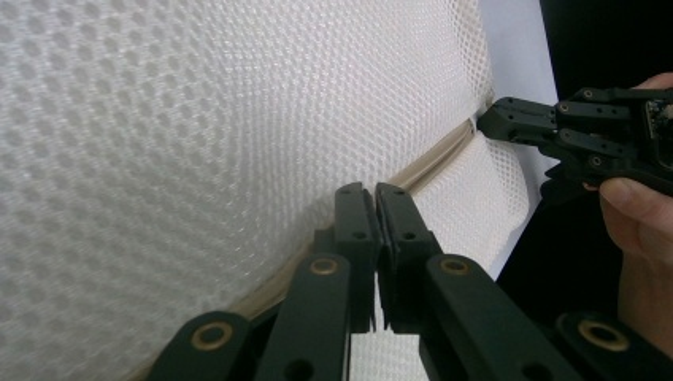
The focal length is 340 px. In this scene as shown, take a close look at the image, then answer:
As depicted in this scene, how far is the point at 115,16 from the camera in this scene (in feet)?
0.252

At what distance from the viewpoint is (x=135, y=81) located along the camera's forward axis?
7.9cm

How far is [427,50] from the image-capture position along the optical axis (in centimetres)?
18.0

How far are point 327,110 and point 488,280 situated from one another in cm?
8.2

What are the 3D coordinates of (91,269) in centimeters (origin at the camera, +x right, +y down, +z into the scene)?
(-5.1, 1.7, 7.2)

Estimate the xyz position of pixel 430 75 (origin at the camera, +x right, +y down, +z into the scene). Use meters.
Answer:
(0.051, -0.060, 0.181)

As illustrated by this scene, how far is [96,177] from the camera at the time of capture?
73 millimetres

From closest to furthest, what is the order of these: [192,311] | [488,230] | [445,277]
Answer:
[445,277]
[192,311]
[488,230]

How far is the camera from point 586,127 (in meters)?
0.216

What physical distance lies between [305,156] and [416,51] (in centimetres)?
9.5

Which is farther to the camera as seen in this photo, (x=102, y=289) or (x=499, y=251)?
(x=499, y=251)

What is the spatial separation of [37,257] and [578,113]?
0.258 metres

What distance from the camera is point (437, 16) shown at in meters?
0.191

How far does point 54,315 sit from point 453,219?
0.166 m

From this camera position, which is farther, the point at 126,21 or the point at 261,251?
the point at 261,251

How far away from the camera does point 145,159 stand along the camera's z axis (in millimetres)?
80

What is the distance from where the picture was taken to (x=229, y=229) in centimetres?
9.5

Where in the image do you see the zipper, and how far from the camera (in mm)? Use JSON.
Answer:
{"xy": [429, 162], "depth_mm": 177}
